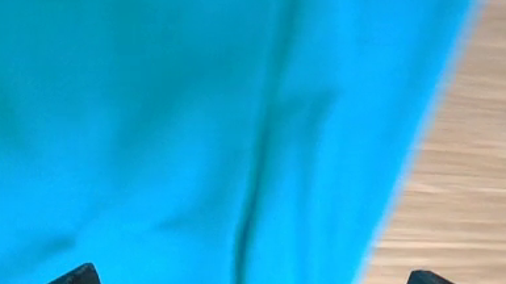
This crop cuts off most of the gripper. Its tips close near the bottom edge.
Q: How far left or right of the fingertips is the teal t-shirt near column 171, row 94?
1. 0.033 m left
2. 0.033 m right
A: 1.
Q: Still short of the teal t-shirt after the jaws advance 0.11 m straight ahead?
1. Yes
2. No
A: 2.
